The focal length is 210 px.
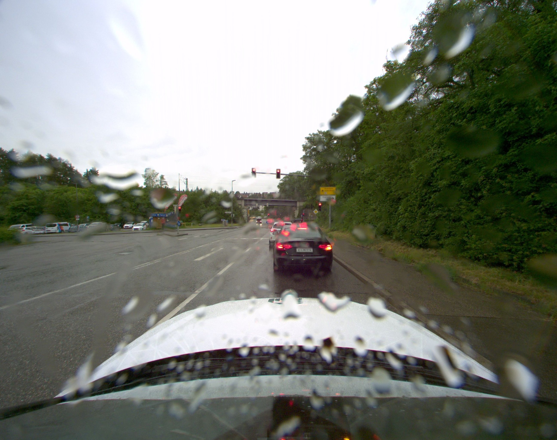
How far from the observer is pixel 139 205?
54516 mm

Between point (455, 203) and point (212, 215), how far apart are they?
196 ft

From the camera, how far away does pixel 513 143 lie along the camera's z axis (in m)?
4.75

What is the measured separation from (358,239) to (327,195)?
8.90m

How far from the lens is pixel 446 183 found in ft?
20.9

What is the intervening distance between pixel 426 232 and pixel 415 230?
53 centimetres

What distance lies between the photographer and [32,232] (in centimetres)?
3557

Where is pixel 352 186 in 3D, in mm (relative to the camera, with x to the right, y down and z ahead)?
(8513, -3821, 25185)

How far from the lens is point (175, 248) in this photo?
11462 mm

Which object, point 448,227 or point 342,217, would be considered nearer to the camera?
point 448,227

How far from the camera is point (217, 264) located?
7284mm

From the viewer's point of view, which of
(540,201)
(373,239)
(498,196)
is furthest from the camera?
(373,239)

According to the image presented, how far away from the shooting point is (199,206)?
6140cm

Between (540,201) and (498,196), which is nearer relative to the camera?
(540,201)

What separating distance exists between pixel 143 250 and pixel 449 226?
14.2 metres

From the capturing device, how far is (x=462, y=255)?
6082 millimetres

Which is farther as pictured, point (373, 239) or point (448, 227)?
point (373, 239)

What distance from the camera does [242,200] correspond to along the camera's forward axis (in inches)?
3019

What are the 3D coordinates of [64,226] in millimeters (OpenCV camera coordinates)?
(-39317, 1476, 37548)

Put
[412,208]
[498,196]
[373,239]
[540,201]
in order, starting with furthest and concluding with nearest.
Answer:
1. [373,239]
2. [412,208]
3. [498,196]
4. [540,201]

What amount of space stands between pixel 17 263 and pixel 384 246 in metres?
15.6

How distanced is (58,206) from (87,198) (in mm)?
12279

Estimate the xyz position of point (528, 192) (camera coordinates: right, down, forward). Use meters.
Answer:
(5.07, -0.54, 4.29)
